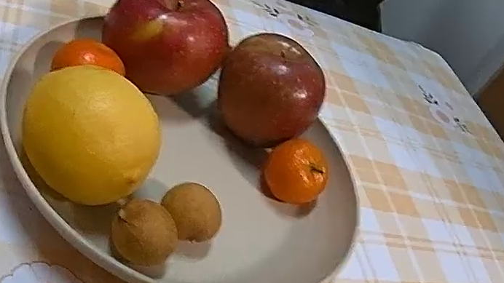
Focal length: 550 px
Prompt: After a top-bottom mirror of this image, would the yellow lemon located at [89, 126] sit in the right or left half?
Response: left

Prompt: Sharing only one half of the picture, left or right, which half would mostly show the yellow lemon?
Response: left

